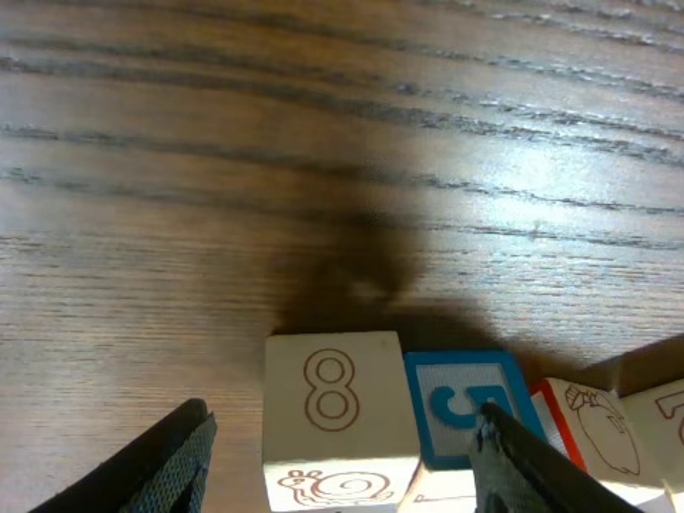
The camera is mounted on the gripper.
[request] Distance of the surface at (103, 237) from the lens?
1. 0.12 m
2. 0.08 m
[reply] 2
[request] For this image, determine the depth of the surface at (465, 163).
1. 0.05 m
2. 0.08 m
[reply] 2
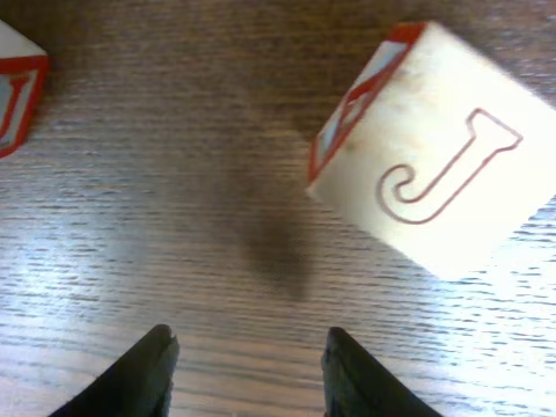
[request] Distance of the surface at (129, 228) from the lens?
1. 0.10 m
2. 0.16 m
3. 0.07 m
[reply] 1
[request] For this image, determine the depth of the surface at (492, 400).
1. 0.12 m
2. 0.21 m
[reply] 1
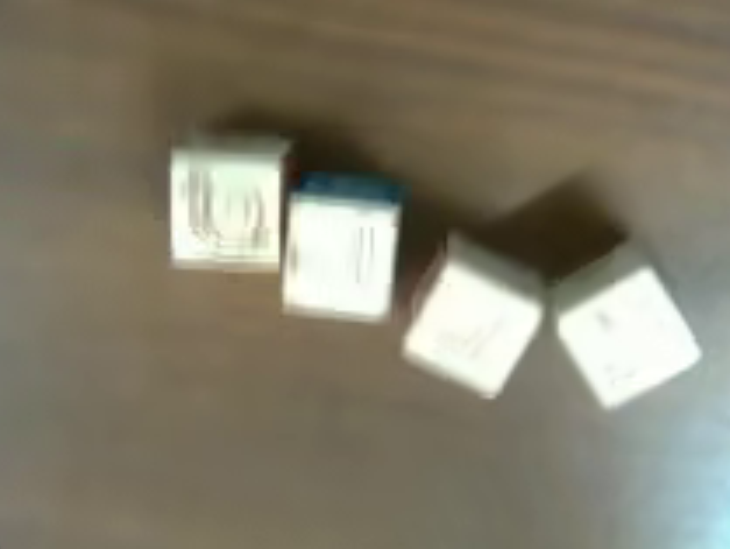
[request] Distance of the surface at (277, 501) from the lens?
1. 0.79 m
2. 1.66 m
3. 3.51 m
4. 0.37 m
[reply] 4
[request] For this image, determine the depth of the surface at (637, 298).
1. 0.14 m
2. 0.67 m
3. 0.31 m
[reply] 3
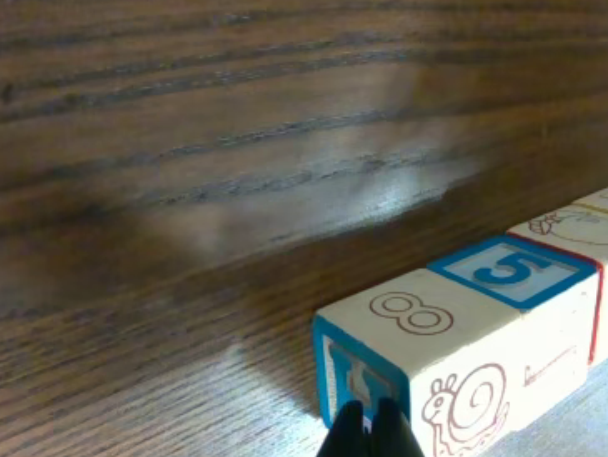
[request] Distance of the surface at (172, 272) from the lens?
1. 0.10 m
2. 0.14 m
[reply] 1
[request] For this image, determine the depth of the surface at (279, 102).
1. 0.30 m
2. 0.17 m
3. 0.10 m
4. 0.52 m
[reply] 3
